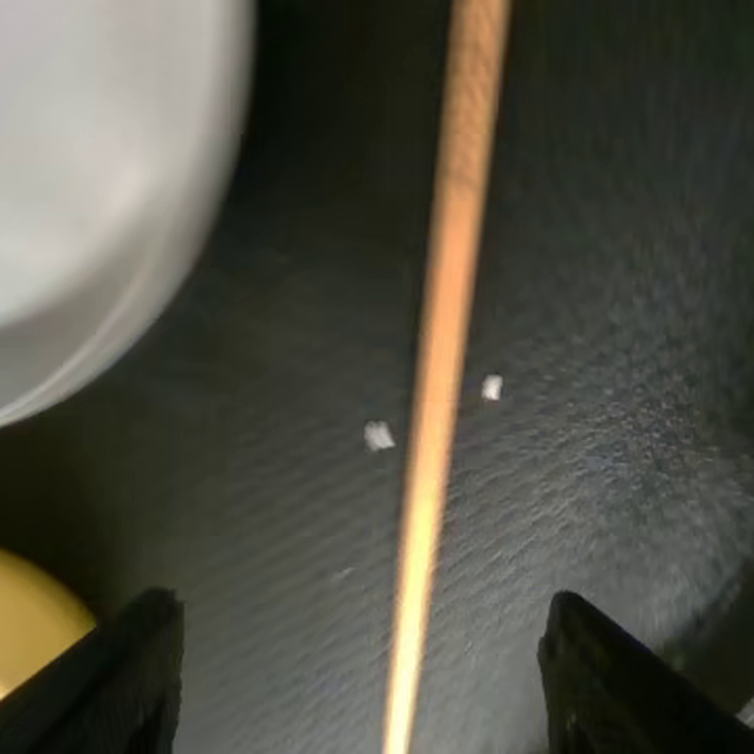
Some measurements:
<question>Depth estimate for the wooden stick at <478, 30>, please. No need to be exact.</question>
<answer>14 cm</answer>
